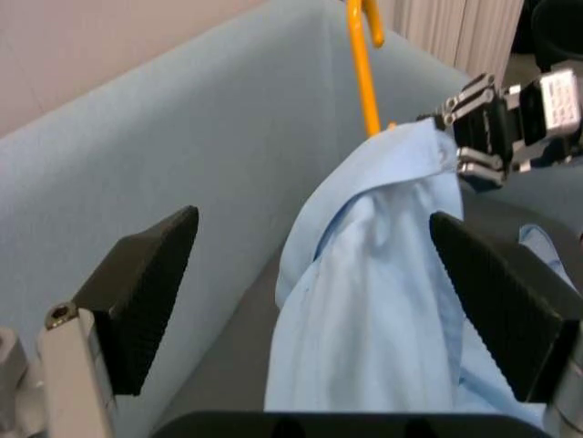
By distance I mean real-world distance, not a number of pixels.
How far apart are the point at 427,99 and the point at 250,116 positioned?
39.6 centimetres

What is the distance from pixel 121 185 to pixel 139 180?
0.03 meters

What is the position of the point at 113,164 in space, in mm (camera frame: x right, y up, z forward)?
(-239, 58, 398)

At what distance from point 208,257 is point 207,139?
0.545ft

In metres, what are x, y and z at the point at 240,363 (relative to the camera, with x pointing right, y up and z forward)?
(-0.088, -0.193, 0.536)

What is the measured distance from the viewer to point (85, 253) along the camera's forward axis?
1.267ft

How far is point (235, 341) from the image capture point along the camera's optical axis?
22.86 inches

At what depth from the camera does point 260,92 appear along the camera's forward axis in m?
0.60

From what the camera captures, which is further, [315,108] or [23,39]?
[315,108]

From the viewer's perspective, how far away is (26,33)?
384 mm

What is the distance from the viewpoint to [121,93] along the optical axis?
410 mm

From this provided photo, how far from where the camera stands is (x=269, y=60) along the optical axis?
23.80 inches

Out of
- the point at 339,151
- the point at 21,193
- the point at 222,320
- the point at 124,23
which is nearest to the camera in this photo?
the point at 21,193

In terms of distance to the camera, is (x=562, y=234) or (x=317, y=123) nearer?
(x=562, y=234)

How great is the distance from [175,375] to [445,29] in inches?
42.55

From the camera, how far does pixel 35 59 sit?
396 mm

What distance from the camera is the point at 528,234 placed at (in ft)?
1.76
